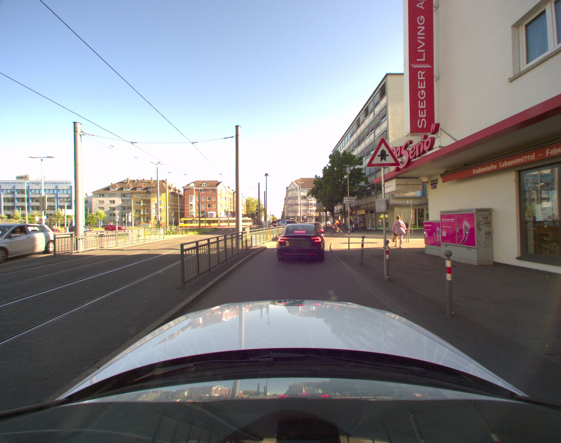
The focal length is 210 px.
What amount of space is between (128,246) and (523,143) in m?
17.5

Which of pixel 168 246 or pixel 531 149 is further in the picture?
pixel 168 246

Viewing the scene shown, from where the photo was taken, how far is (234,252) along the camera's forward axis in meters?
8.38

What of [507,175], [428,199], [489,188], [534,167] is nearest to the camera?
[534,167]

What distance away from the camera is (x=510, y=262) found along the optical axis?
5.90 m

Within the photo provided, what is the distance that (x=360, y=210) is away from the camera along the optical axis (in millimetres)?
32358

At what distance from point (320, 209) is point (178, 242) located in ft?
128

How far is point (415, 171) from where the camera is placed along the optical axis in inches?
326

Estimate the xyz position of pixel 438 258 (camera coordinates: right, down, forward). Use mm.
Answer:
(5529, 1359, 7542)

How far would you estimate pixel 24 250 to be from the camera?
9280mm

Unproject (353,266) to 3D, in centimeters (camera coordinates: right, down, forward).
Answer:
(222, 146, 672)

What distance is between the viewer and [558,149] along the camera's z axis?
4.55m

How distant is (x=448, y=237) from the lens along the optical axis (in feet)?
24.3

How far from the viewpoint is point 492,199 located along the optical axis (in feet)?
20.9

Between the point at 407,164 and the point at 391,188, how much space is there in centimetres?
192

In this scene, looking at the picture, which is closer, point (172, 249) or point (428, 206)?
point (428, 206)

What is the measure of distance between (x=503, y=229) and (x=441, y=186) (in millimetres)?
2816

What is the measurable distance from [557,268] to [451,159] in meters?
3.68

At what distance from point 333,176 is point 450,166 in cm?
2169

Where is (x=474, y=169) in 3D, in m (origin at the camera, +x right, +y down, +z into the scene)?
(5.89, -1.56, 6.50)

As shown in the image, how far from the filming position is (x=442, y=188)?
8.33 metres

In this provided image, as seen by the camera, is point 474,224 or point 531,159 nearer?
point 531,159

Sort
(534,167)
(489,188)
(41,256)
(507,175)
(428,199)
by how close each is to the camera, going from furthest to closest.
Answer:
(41,256) → (428,199) → (489,188) → (507,175) → (534,167)
